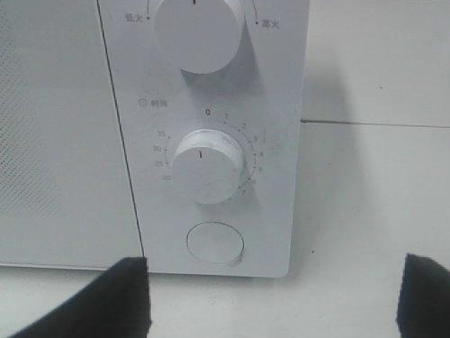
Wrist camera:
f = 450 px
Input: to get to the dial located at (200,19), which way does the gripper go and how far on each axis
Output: Left: 2.8cm, up: 6.5cm, forward: 9.4cm
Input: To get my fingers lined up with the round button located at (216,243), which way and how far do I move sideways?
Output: Left: 3.2cm
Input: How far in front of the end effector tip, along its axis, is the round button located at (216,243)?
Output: 14.2cm
